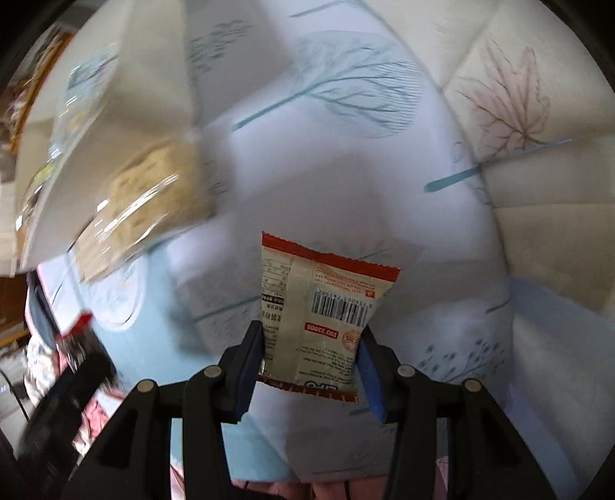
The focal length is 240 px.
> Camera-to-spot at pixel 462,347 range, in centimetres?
About 14.7 centimeters
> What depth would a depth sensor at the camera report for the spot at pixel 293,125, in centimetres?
About 13.6 centimeters
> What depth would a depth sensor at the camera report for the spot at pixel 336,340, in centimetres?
About 10.5 centimeters
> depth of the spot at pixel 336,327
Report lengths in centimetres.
About 10.4 centimeters
